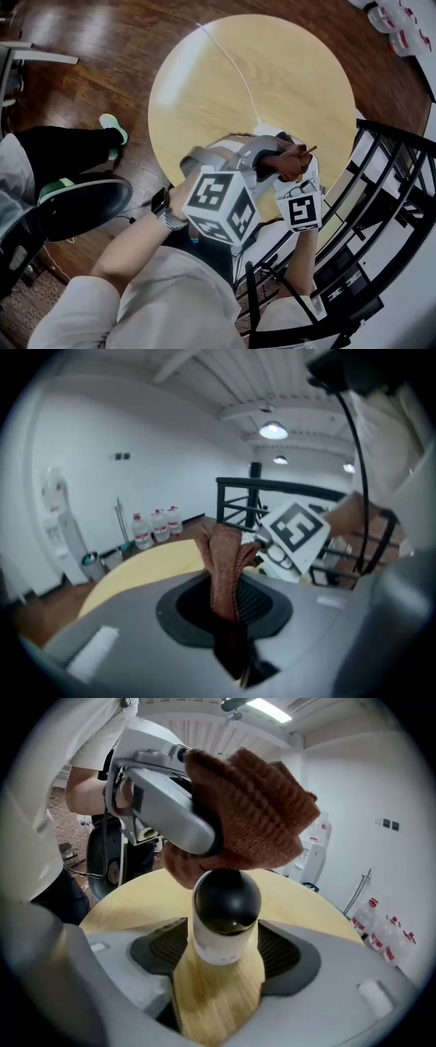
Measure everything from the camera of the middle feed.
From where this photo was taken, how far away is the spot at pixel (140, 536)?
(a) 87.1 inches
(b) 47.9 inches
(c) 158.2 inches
b
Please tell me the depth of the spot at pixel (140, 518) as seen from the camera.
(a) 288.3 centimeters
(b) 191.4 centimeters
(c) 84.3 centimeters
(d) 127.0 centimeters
d
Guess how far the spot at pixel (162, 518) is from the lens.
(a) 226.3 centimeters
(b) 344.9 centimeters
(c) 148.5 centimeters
c
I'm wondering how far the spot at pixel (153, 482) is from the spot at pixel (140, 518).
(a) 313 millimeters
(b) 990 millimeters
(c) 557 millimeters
c
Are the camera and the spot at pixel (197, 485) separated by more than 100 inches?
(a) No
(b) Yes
a
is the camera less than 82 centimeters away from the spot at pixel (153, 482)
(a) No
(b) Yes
a
